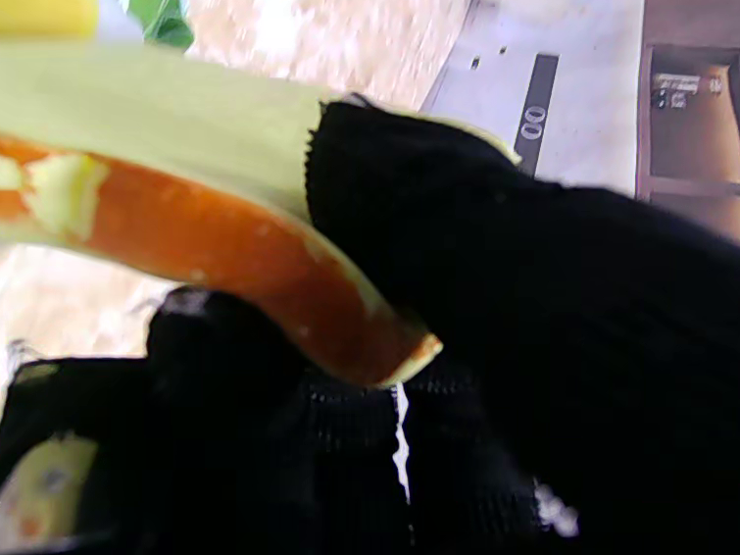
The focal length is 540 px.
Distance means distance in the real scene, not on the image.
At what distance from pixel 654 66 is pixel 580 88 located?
116 mm

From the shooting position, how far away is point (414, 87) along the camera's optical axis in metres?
0.698

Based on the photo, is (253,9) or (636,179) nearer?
(253,9)

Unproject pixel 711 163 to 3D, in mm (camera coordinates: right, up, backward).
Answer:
(418, 140, -647)

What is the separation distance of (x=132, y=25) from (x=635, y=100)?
715mm

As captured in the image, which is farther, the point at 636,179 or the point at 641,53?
the point at 641,53

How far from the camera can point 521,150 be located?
2.340 feet

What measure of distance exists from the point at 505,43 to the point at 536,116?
0.181 metres

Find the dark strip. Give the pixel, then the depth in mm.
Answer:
[533, 113], 753 mm

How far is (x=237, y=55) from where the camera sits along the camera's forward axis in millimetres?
347

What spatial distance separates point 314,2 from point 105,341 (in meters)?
0.303

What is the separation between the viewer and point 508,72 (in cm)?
81.2

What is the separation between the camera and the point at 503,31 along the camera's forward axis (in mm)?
866

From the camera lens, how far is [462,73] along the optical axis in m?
0.824

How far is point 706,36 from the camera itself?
0.782 m

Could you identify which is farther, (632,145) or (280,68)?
(632,145)

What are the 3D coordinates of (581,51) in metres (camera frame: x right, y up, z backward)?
(0.328, 0.350, -0.812)

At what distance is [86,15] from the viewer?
0.605 feet
